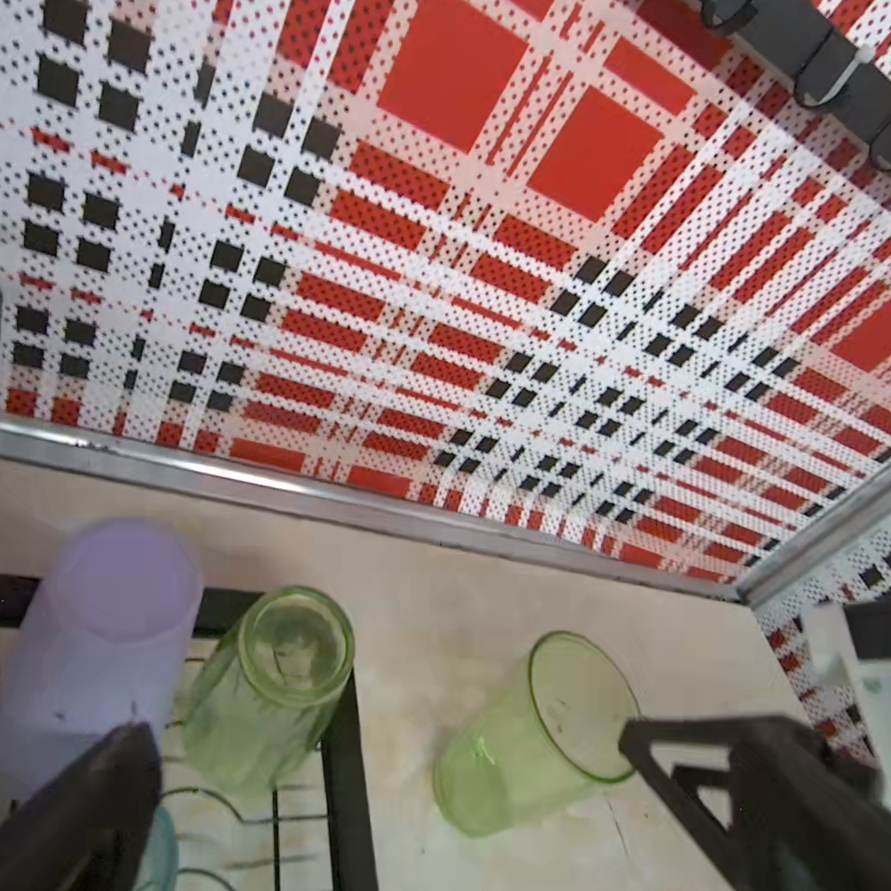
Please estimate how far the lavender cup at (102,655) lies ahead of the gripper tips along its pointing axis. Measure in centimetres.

10.8 cm

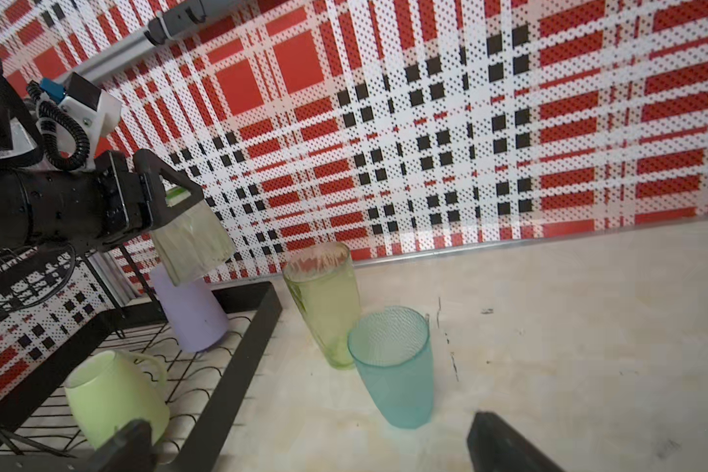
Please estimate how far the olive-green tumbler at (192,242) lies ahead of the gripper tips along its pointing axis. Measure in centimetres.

27.7 cm

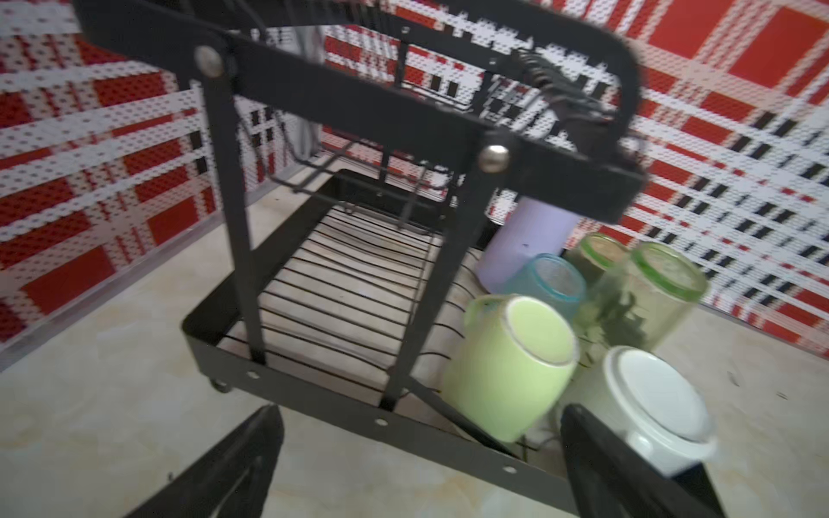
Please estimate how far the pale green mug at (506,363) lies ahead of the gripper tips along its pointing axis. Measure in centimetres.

8.8 cm

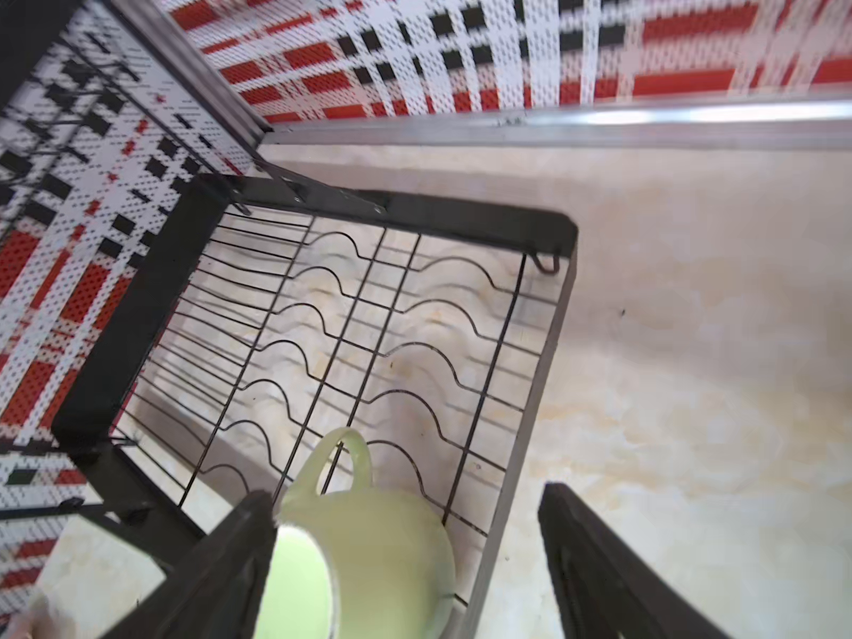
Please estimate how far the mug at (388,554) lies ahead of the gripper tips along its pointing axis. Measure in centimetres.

3.8 cm

